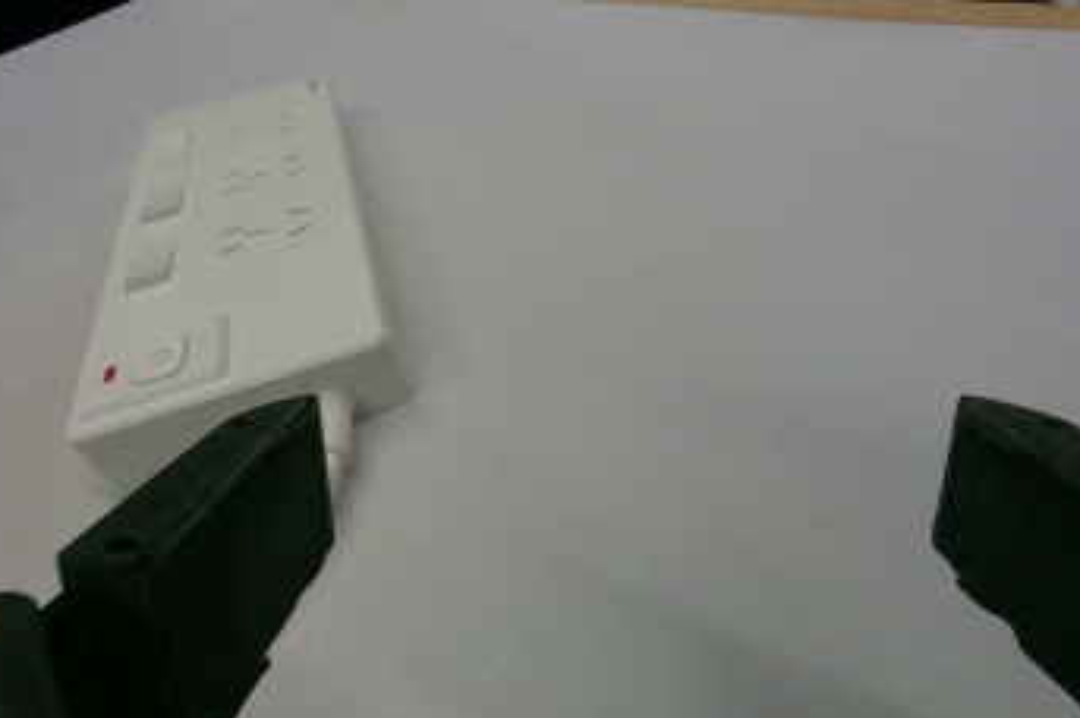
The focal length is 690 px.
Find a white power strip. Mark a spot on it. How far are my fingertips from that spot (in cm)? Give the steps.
Where the fingertips would meet: pixel (623, 417), depth ≈ 11.2 cm
White power strip: pixel (244, 313), depth ≈ 20.0 cm
Ahead = object depth - fingertip depth = 20.0 - 11.2 = 8.8 cm
Right of the fingertips ≈ -10.4 cm
Down from the fingertips ≈ -2.5 cm
Straight-line distance = sqrt(ahead^2 + right^2 + down^2) = sqrt(8.8^2 + (-10.4)^2 + (-2.5)^2) = 13.9 cm
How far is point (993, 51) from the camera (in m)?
0.314
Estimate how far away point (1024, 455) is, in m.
0.077
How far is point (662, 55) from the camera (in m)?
0.356
